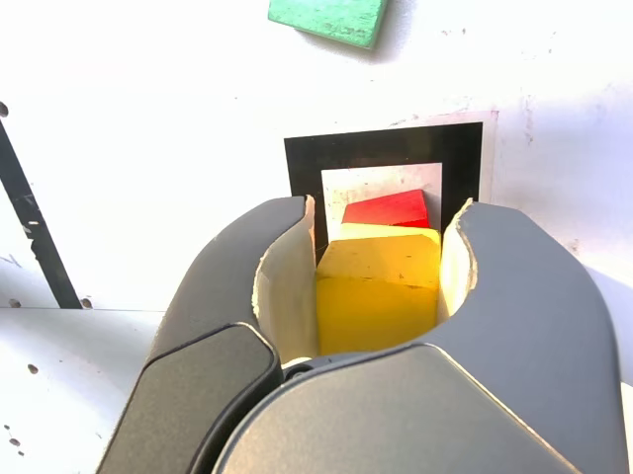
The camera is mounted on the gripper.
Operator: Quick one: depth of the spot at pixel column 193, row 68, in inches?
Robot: Around 8 in.
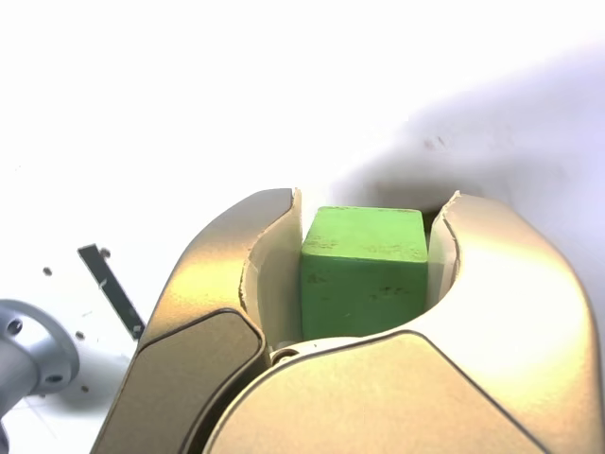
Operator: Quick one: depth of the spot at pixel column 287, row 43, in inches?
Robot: Around 8 in.
